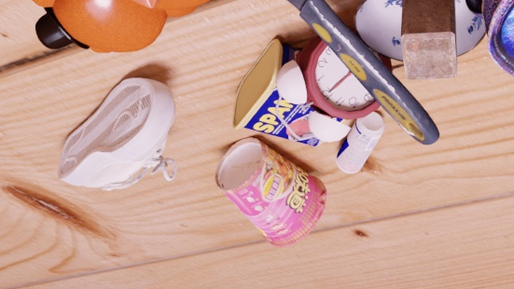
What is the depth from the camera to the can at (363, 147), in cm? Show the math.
Edge pixels: (378, 112), (342, 171)
Real size across the line of sight ≈ 7.7 cm
Size in pixels = √((378 − 342)² + (171 − 112)²) = 69 px
Focal length ≈ 860 px
Depth = focal length × real size ÷ size in pixels = 860 × 7.7 ÷ 69 = 96.0 cm
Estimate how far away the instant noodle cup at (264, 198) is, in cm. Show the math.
Edge pixels: (220, 160), (315, 224)
Real size across the line of sight ≈ 13.4 cm
Size in pixels = √((315 − 220)² + (224 − 160)²) = 115 px
Depth = focal length × real size ÷ size in pixels = 860 × 13.4 ÷ 115 = 100.2 cm
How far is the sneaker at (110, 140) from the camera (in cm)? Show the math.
Edge pixels: (58, 167), (176, 167)
Real size across the line of sight ≈ 12.8 cm
Size in pixels = 176 − 58 = 118 px
Depth = focal length × real size ÷ size in pixels = 860 × 12.8 ÷ 118 = 93.3 cm
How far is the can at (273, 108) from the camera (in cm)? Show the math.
Edge pixels: (277, 38), (278, 138)
Real size across the line of sight ≈ 10.1 cm
Size in pixels = √((278 − 277)² + (138 − 38)²) = 100 px
Depth = focal length × real size ÷ size in pixels = 860 × 10.1 ÷ 100 = 86.9 cm
